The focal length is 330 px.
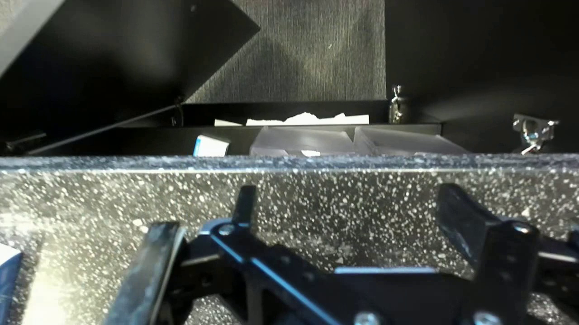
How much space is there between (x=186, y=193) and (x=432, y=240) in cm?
17.0

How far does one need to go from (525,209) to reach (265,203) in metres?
0.17

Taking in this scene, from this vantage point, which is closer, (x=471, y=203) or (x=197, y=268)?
(x=197, y=268)

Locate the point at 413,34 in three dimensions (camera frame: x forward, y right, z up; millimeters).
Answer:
(707, 262, 275)

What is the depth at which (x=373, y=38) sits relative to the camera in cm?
95.2

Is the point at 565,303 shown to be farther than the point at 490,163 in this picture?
No

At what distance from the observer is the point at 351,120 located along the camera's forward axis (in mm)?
841

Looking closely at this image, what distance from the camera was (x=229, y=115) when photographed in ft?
2.94

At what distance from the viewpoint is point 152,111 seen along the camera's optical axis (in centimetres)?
75.6

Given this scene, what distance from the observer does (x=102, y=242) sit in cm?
23.8

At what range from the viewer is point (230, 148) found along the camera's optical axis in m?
0.60

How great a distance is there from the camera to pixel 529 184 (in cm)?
21.3

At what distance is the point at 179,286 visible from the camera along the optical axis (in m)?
0.09

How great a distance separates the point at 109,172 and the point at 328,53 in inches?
33.52

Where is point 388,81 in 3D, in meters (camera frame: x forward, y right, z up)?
(0.913, 0.270, 0.227)

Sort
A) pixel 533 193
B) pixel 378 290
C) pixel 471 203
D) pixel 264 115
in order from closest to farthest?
pixel 378 290 → pixel 471 203 → pixel 533 193 → pixel 264 115

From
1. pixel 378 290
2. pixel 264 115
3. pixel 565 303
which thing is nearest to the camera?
pixel 378 290

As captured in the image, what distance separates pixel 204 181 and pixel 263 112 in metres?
0.69

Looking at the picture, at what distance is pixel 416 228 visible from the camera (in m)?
0.23

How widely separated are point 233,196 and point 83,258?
0.12 m

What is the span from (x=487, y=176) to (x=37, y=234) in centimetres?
31.3

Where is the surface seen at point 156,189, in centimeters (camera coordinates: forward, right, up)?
(22.5, -9.0, -1.8)

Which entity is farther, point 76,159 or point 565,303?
point 76,159
